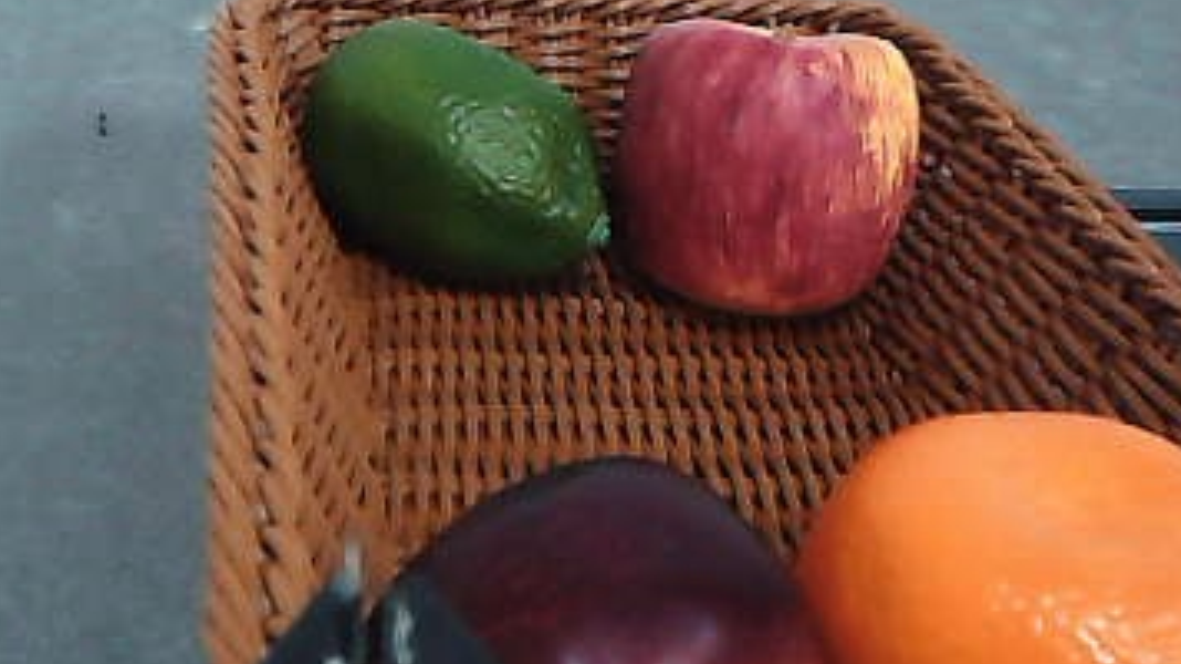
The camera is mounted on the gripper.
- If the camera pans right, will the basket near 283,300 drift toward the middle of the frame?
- No
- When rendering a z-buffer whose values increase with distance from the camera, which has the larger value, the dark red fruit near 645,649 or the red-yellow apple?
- The red-yellow apple
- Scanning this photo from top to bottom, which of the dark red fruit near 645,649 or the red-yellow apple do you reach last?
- The dark red fruit
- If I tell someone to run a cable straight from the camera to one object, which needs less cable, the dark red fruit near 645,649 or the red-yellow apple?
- The dark red fruit
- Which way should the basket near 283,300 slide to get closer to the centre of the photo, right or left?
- Right
